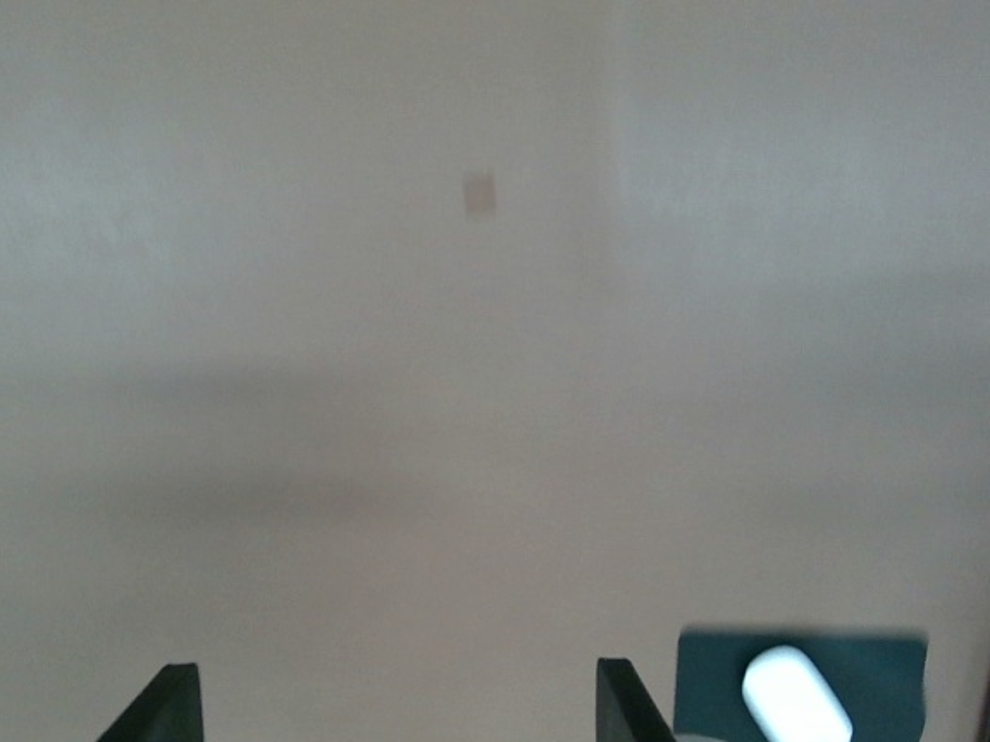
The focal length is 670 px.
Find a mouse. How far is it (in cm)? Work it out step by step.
Pixel: (796, 706)
Edge pixels: (763, 731), (828, 685)
Span in the image = √((828 - 763)² + (731 - 685)²) = 80 px
True span ≈ 6.5 cm
Distance = focal length × true span / span in the image = 670 × 6.5 / 80 = 54.4 cm
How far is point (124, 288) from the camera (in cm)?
54.0
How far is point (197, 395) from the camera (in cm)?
55.4
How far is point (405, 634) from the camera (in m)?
0.584
